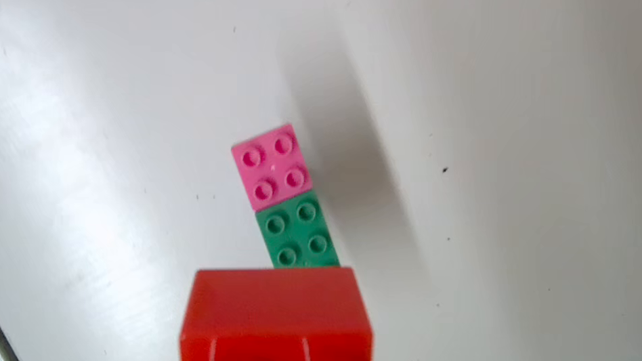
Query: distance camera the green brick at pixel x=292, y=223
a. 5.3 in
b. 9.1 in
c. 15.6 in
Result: b. 9.1 in
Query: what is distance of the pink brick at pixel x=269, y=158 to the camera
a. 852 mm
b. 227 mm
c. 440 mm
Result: b. 227 mm
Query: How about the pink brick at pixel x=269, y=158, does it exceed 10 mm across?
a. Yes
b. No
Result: a. Yes
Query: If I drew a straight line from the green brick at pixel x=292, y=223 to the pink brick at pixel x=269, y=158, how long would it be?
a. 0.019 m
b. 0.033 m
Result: b. 0.033 m
